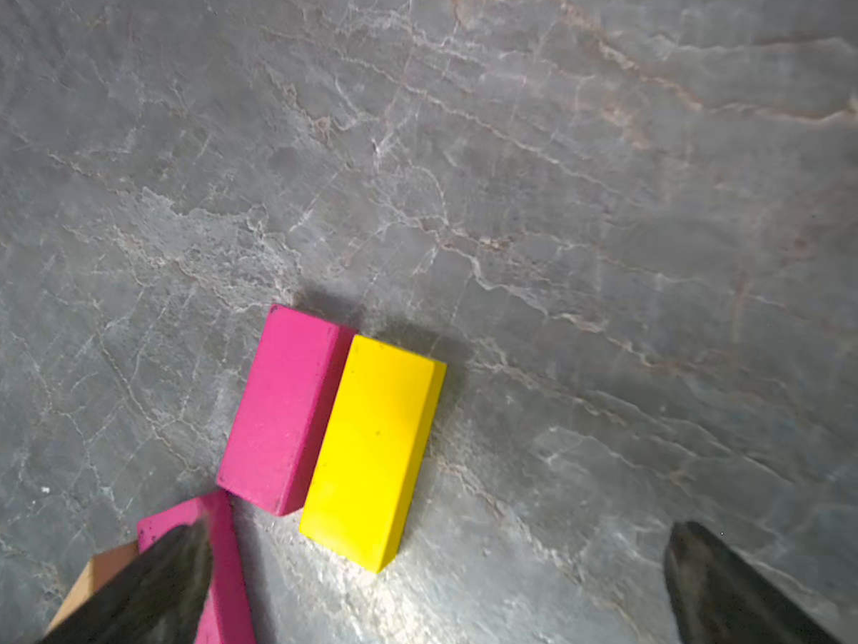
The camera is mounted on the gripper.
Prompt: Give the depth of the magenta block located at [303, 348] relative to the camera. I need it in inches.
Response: 6.4 in

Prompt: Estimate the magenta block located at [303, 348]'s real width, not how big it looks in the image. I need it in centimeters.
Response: 3.2 cm

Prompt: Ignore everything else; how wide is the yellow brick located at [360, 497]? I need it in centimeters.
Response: 3.2 cm

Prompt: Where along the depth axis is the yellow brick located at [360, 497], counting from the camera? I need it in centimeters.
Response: 14.8 cm

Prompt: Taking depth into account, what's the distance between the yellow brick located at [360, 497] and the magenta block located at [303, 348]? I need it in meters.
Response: 0.049 m

